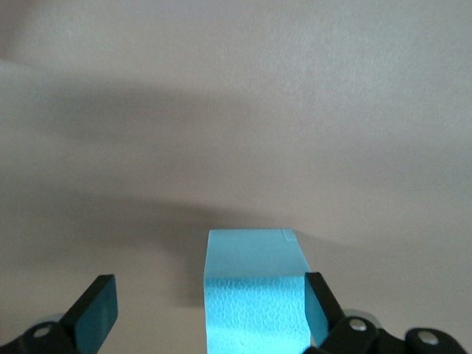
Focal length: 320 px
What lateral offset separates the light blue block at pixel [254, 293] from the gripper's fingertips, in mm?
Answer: About 22 millimeters to the right.
